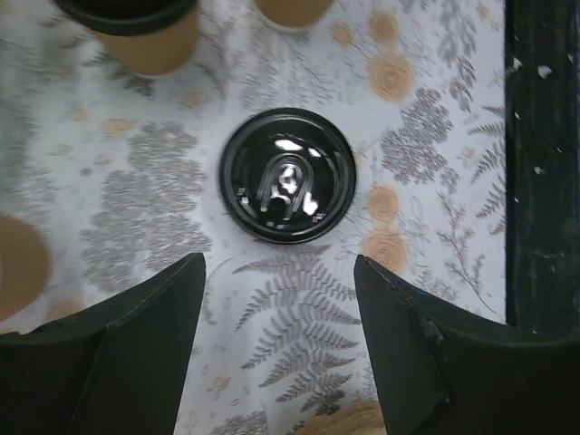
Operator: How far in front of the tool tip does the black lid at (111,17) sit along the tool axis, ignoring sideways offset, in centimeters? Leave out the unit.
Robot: 9.9
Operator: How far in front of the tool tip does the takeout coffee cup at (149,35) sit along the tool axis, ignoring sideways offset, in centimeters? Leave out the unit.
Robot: 11.3
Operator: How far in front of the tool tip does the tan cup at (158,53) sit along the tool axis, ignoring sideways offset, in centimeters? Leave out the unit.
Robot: 13.5
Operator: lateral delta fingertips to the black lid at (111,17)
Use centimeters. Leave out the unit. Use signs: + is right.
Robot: -8.1
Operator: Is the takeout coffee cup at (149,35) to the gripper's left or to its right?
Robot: left
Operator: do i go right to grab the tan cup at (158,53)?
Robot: No.
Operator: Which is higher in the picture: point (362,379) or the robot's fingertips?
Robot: The robot's fingertips.
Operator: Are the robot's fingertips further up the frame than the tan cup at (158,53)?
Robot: No.
